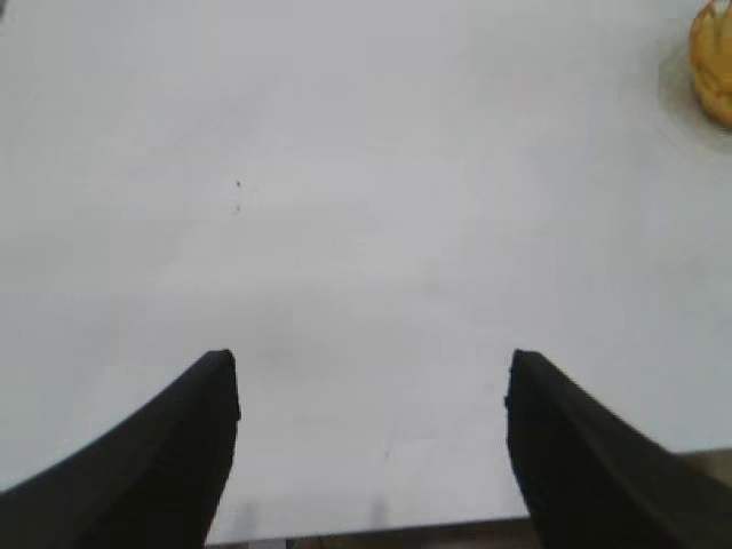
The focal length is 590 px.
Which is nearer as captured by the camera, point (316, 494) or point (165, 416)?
point (165, 416)

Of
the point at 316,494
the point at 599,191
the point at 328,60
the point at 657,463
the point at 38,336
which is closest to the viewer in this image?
the point at 657,463

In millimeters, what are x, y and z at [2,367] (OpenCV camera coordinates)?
(-217, 63, 349)

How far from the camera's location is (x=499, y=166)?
1.371 feet

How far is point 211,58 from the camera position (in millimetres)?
467

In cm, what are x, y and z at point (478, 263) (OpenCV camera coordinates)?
(6.8, 0.3, 38.1)

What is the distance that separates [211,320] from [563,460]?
29.9cm

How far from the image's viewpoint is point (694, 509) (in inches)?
2.67

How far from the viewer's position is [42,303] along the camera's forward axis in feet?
1.210

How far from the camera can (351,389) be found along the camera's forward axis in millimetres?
343

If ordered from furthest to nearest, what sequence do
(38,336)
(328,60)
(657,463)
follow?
(328,60) → (38,336) → (657,463)

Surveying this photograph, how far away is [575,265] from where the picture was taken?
380 mm

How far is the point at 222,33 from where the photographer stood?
18.89 inches

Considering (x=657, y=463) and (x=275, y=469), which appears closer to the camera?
(x=657, y=463)

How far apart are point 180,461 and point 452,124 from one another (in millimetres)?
379

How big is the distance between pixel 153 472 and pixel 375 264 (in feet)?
0.998

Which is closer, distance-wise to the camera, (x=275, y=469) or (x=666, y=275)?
(x=275, y=469)

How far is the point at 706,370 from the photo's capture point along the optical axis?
1.131ft

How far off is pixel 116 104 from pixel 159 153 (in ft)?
0.199

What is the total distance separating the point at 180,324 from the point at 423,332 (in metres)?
0.149

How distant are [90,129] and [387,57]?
22.9 cm

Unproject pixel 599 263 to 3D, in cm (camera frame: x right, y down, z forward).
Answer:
(14.5, 0.3, 38.0)

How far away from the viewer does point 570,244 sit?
387 millimetres
